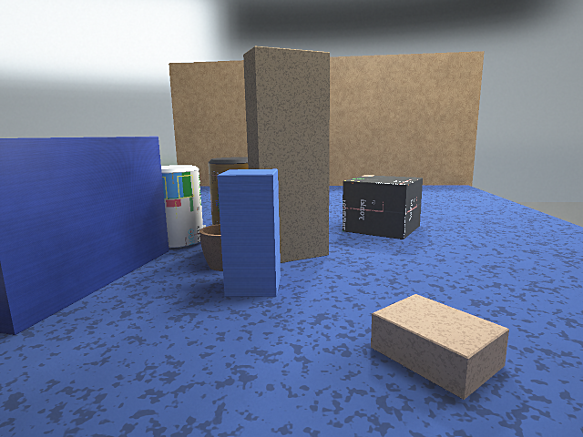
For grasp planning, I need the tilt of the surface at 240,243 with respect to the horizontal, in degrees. 90°
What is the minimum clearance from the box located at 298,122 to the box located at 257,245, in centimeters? 4 cm
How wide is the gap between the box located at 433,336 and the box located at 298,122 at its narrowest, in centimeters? 18 cm
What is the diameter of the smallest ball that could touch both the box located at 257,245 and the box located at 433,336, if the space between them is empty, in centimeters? 11 cm
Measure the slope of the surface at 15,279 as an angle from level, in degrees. 90°
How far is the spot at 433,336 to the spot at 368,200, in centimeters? 34 cm
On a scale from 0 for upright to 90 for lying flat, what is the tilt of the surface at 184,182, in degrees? 0°
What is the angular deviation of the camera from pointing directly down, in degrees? 77°
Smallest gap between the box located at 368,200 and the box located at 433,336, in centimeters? 25 cm
